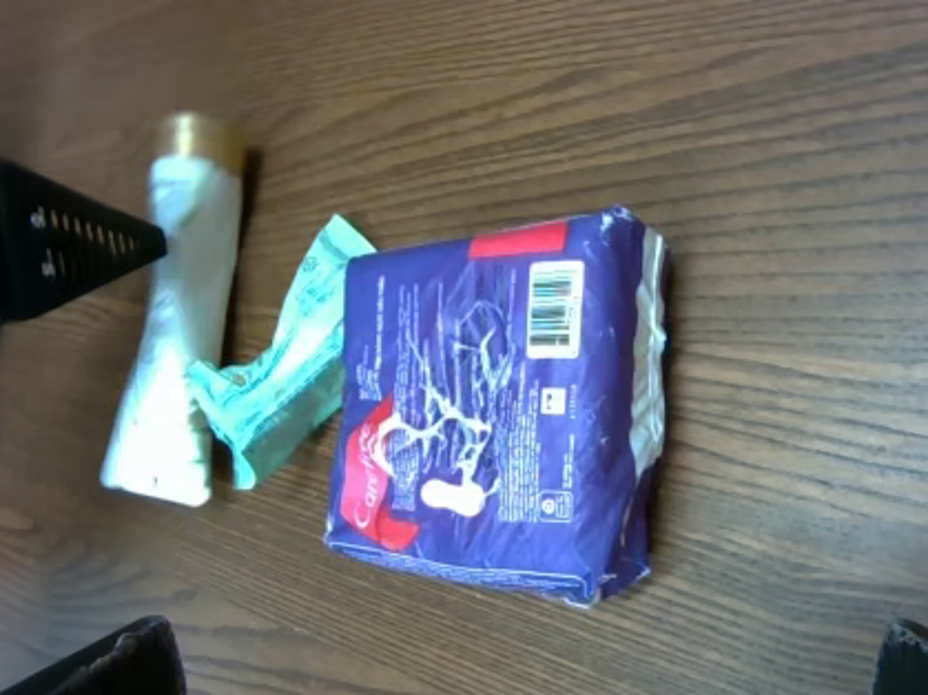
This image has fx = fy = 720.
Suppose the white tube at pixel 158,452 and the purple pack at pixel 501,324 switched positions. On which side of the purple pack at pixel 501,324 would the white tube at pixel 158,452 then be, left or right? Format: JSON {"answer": "right"}
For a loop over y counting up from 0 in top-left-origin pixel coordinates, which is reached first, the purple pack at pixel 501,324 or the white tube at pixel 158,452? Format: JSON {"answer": "the purple pack"}
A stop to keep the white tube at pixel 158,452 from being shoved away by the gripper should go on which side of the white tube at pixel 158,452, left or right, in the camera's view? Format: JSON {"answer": "left"}
